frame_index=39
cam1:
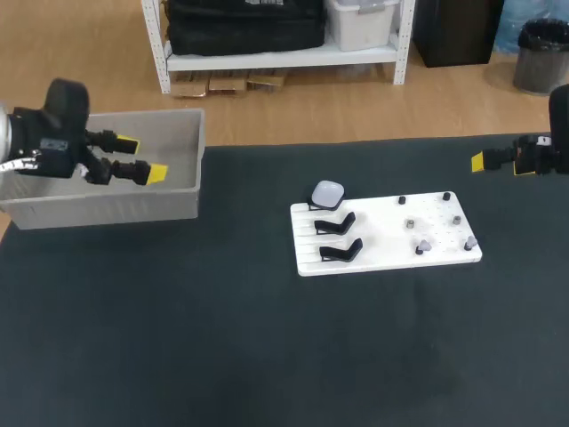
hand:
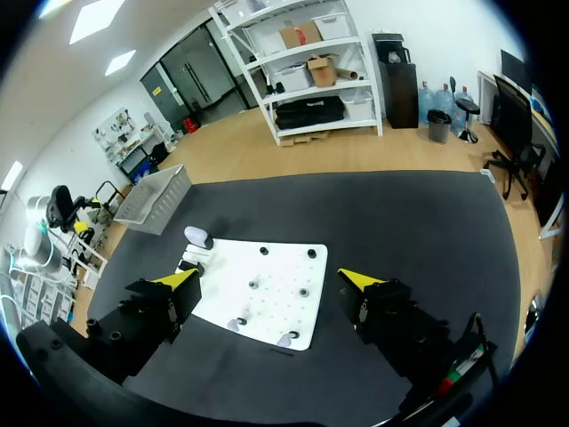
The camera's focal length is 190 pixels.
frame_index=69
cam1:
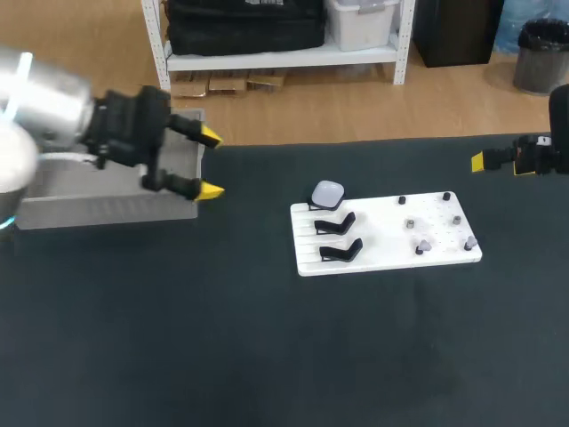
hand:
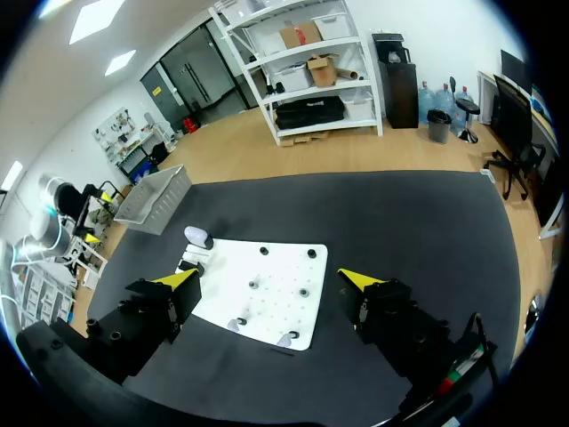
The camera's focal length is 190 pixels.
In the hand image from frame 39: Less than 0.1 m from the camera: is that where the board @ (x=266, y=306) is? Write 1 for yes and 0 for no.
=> 0
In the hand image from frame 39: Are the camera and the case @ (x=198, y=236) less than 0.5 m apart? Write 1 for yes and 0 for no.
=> 1
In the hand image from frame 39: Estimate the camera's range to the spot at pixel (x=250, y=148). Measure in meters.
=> About 2.23 m.
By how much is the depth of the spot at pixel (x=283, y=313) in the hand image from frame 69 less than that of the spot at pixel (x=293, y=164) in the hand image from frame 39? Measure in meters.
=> 1.50 m.
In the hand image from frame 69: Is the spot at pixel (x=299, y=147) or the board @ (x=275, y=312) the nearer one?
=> The board @ (x=275, y=312).
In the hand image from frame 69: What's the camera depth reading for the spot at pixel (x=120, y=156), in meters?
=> About 2.53 m.
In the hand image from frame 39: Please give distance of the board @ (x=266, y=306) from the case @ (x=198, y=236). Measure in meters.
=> About 0.18 m.
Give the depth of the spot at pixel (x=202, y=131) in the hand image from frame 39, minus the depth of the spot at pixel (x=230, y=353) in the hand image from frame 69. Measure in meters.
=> 3.50 m.
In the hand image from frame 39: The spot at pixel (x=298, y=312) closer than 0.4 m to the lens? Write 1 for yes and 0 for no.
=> 1
